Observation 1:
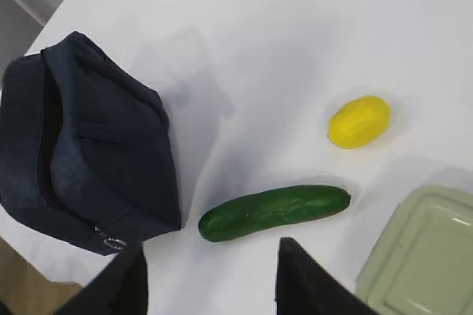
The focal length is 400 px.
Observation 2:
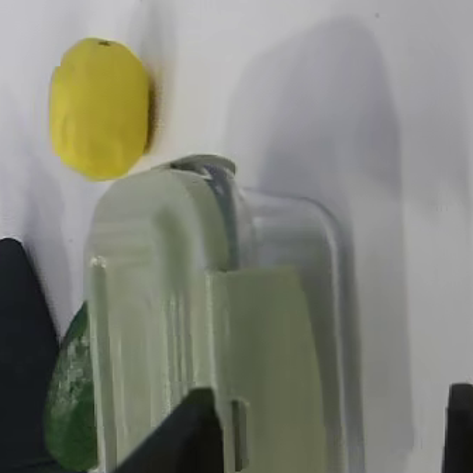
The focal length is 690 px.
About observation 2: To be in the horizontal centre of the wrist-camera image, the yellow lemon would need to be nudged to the right.
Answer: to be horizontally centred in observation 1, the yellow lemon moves left.
